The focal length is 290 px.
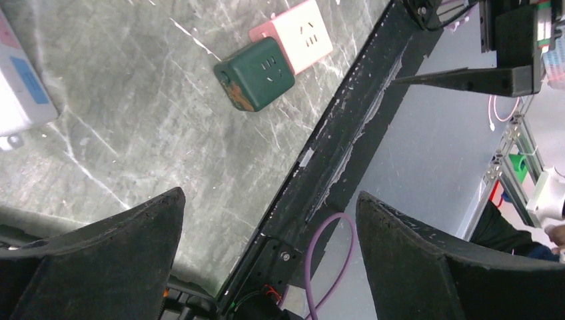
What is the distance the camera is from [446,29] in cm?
51.6

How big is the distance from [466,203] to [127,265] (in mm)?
756

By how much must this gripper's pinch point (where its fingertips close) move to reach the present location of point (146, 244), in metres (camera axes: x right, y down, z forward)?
(-0.044, 0.013, -0.043)

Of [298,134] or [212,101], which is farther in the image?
[298,134]

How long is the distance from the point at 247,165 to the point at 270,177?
0.04 meters

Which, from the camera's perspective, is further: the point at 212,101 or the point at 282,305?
the point at 282,305

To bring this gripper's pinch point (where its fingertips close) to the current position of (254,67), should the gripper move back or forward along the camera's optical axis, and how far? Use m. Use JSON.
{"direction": "forward", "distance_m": 0.129}

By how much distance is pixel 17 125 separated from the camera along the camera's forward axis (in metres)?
0.18

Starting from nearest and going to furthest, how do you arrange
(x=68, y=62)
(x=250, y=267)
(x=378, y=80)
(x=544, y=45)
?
(x=544, y=45), (x=68, y=62), (x=250, y=267), (x=378, y=80)

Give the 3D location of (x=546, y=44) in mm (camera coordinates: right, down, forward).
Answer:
(178, -79, 191)

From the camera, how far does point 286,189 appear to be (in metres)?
0.39

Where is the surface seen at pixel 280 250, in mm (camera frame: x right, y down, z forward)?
(-2, 122, 397)

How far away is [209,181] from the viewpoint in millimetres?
335

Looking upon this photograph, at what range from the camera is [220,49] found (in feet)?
1.03

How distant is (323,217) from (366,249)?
309mm

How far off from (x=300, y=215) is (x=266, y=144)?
11.8 centimetres

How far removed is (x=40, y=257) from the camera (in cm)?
6.1

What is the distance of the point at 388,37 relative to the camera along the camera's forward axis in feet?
1.46

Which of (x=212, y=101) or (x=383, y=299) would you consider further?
(x=212, y=101)

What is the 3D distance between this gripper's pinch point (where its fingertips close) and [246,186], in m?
0.22

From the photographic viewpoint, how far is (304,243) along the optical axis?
0.42m

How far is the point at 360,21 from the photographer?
0.41m

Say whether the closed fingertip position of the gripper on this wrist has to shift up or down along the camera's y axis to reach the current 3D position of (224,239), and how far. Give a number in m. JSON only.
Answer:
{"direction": "down", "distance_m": 0.080}

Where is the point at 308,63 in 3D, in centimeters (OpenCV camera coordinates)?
(2.8, -10.6, 30.8)

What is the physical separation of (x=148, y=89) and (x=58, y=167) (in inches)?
4.22

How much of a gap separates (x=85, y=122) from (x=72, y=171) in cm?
4.7

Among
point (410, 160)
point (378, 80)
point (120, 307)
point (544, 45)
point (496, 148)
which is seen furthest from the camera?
point (496, 148)
